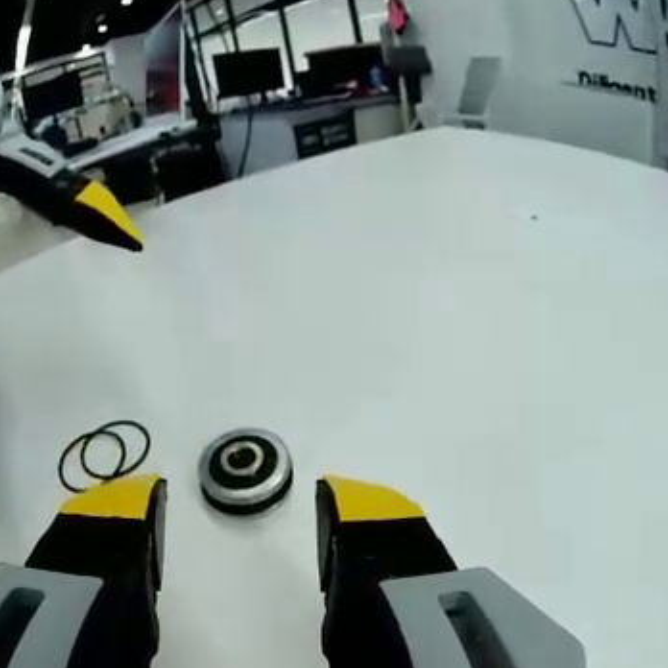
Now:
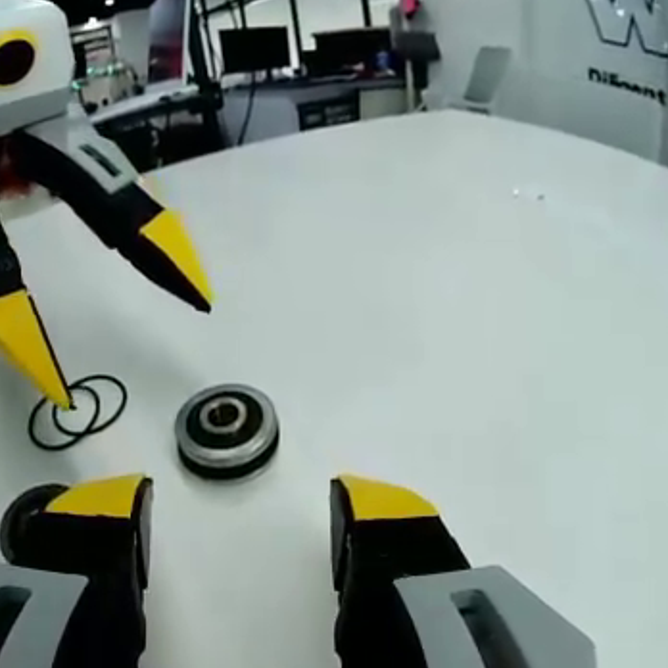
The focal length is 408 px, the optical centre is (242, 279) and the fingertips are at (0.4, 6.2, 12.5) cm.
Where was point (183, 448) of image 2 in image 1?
[205, 487]
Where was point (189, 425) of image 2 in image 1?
[211, 467]
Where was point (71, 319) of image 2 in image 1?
[87, 358]
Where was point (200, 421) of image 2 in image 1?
[221, 464]
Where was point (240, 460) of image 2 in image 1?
[258, 498]
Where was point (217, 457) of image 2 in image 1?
[238, 496]
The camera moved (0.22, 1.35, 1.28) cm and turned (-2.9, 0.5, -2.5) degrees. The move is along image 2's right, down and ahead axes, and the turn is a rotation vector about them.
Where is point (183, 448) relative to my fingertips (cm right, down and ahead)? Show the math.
Same point in image 1: (205, 487)
Lens distortion: too large to triangulate
Depth ≈ 15.1 cm
Right of the camera ≈ -2.3 cm
Down from the camera ≈ 6.7 cm
Offset = (right, down, depth) − fingertips = (-2.3, 6.7, 15.1) − (0.4, 6.2, 12.5) = (-2.7, 0.5, 2.6) cm
Between the fingers? no
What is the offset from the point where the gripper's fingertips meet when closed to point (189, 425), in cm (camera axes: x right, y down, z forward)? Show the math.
Same point in image 1: (211, 467)
Lens distortion: too large to triangulate
Depth ≈ 15.7 cm
Right of the camera ≈ -2.1 cm
Down from the camera ≈ 5.9 cm
Offset = (right, down, depth) − fingertips = (-2.1, 5.9, 15.7) − (0.4, 6.2, 12.5) = (-2.5, -0.3, 3.2) cm
Between the fingers? no
